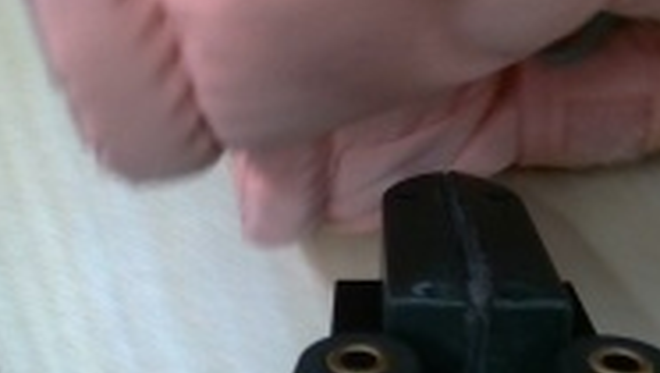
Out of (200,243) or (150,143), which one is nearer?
(150,143)

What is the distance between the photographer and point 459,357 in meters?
0.074

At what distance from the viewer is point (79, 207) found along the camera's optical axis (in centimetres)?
14.2

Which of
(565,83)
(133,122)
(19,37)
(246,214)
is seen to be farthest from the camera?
(19,37)

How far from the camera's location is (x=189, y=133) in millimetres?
78

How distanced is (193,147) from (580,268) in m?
0.067

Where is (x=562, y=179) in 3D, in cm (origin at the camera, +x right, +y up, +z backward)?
(3.3, 0.1, -10.8)

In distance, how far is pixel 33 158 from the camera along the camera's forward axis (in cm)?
14.9

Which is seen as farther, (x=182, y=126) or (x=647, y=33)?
(x=647, y=33)

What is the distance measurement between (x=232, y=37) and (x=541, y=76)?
0.042m

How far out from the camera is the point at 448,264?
0.079 m

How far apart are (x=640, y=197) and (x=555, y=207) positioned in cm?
2.5

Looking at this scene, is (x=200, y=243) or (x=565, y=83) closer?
(x=565, y=83)

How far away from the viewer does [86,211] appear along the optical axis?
0.141 m

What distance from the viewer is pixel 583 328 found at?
0.079m

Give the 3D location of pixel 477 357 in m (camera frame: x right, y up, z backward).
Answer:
(0.014, -0.016, -0.074)

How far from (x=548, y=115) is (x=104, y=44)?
0.058 meters

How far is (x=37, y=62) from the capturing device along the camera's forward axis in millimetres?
158

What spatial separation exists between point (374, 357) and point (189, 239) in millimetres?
70

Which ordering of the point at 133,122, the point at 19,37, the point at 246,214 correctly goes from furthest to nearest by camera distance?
the point at 19,37
the point at 246,214
the point at 133,122

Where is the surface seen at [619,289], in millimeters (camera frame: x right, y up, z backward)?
(44, -16, -114)

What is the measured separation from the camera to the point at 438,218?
0.089 meters
